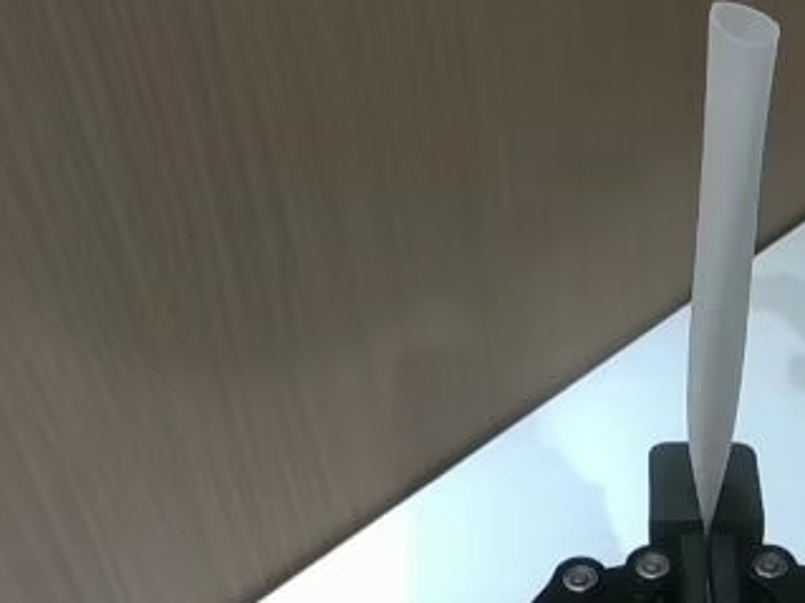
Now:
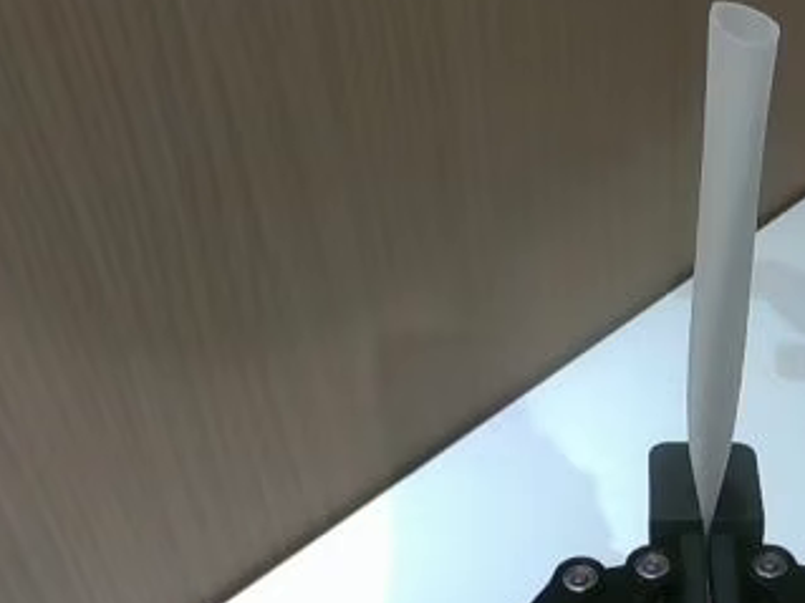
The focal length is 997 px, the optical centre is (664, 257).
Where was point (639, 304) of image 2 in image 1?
[653, 317]
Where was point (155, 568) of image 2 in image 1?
[187, 570]
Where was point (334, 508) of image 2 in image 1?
[358, 514]
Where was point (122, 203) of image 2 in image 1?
[161, 217]
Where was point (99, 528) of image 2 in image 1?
[135, 530]
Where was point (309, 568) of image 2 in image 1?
[334, 572]
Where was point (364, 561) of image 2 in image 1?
[388, 565]
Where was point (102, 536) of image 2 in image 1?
[137, 538]
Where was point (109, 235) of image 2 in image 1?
[148, 248]
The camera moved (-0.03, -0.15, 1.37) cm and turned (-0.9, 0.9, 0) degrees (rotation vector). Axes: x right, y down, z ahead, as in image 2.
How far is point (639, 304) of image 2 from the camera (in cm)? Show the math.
In image 1: (653, 317)
Lens distortion: small
Without the rotation = (653, 317) rotated by (0.9, -0.9, 0) degrees = (637, 301)
Disparity in y = 301 − 304 = -3 px, too small to triangulate
Depth ≈ 63.8 cm
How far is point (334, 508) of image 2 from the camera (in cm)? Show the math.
In image 1: (358, 514)
Lens distortion: small
Without the rotation = (358, 514) rotated by (0.9, -0.9, 0) degrees = (342, 499)
Disparity in y = 499 − 508 = -9 px, too small to triangulate
Depth ≈ 48.0 cm
